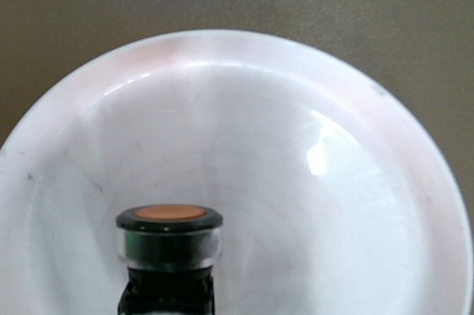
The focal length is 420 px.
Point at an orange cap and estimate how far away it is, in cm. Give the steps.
Pixel: (169, 216)
Edges: (133, 212), (207, 212)
Size in pixels = 207 − 133 = 74 px
Real size ≈ 2.5 cm
Distance from the camera = focal length × real size / size in pixels = 420 × 2.5 / 74 = 14.2 cm
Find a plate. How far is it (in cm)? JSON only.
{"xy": [340, 255], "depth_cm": 16.4}
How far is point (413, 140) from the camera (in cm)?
14.1
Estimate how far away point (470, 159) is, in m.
0.157
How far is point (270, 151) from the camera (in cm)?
15.7
